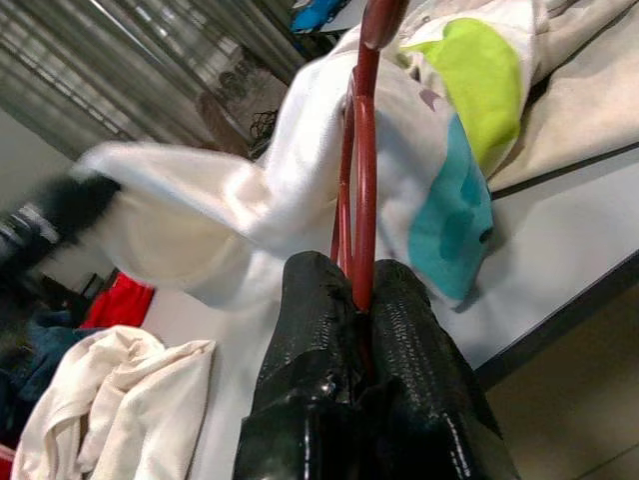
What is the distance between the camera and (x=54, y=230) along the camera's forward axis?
0.201 m

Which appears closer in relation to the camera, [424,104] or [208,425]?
[424,104]

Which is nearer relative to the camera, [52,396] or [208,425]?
[208,425]

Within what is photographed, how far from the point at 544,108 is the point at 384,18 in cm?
19.7

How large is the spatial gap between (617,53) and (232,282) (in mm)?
249

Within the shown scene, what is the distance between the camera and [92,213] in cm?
21.2

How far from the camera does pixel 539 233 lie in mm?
196

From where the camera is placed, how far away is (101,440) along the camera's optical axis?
38.1cm

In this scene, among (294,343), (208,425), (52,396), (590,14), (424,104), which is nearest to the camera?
(294,343)

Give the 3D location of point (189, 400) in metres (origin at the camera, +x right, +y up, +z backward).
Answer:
(-0.108, -0.137, -0.344)

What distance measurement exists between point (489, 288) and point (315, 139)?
0.113 meters

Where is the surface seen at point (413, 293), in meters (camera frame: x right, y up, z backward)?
(0.018, -0.010, -0.076)

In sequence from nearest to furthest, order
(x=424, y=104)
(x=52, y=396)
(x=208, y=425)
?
(x=424, y=104) → (x=208, y=425) → (x=52, y=396)

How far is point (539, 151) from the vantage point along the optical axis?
8.44 inches

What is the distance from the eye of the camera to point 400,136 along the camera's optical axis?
15.1 cm

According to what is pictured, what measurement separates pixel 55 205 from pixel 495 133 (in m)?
0.234

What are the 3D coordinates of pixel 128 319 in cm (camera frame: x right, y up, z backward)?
(-32.5, -13.9, -70.0)

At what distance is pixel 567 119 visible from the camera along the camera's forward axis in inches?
8.38

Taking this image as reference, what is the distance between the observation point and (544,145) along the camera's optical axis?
0.214m

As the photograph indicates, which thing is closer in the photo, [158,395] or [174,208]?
[174,208]

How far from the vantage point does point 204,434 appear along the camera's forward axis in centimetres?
30.3

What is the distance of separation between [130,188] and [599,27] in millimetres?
272

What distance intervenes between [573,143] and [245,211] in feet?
0.561
